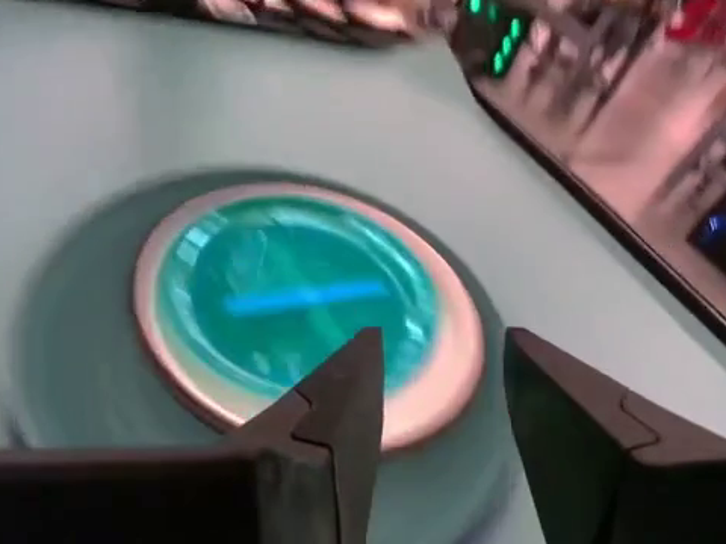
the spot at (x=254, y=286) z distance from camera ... 27.8 cm.
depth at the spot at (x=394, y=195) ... 43.4 cm.
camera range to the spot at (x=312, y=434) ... 6.2 cm.
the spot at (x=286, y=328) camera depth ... 26.7 cm.
